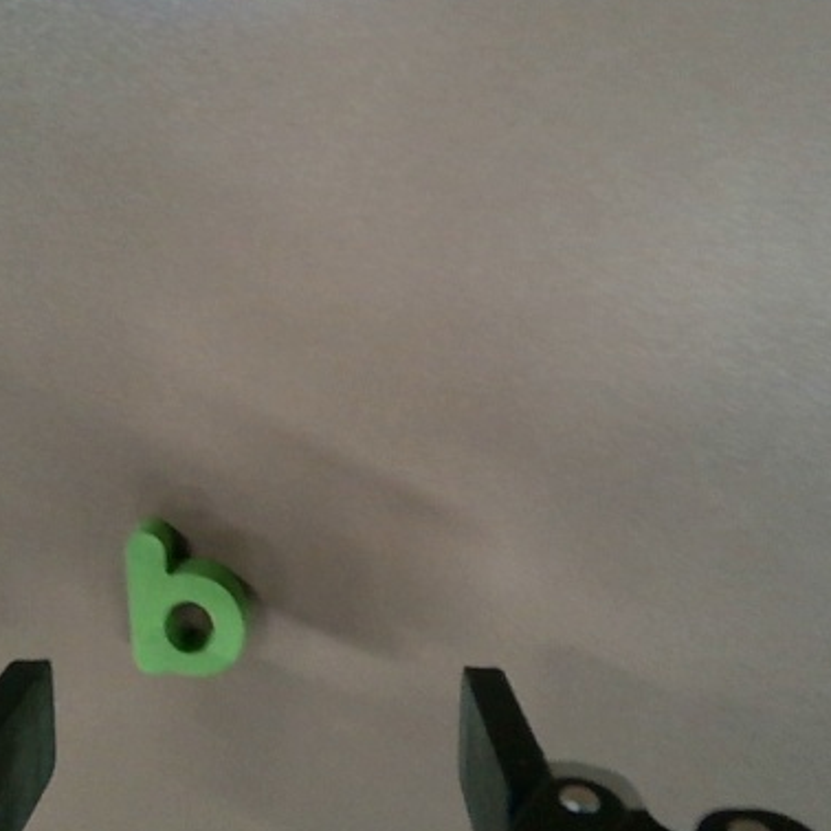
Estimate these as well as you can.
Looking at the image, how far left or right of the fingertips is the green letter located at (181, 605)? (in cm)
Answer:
left: 1.7
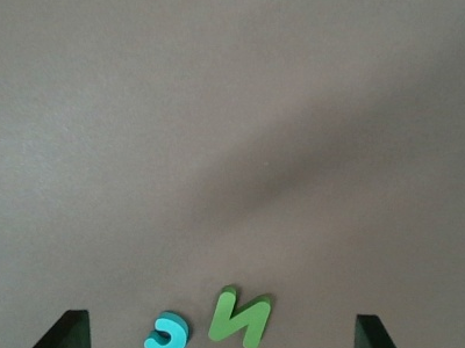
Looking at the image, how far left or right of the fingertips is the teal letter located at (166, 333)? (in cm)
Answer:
left: 4.0
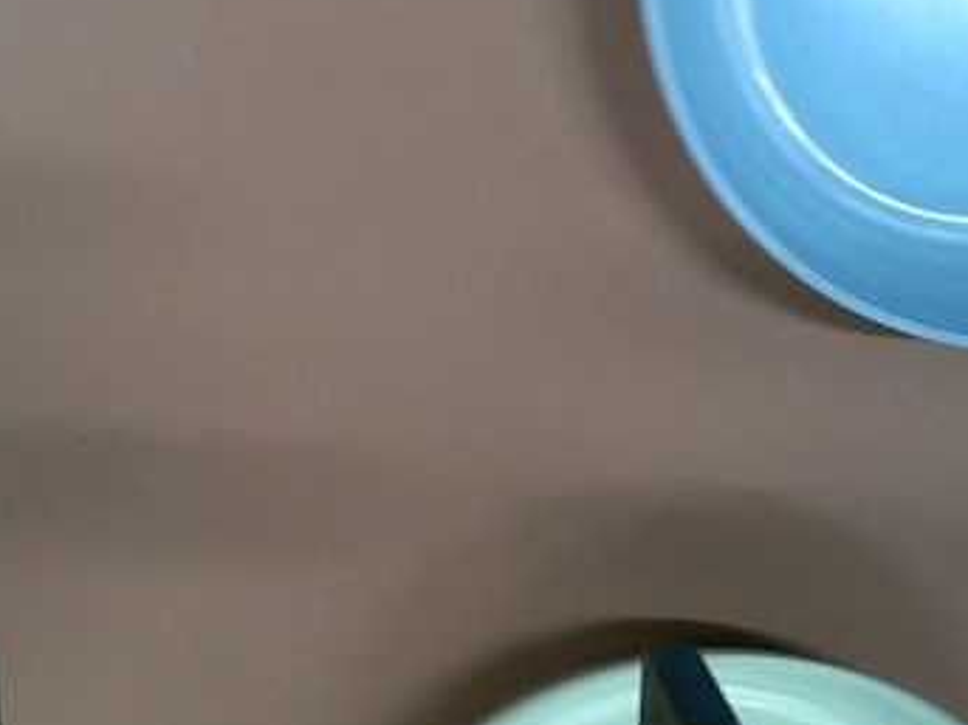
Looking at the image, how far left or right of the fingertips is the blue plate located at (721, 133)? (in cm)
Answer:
right: 8.8
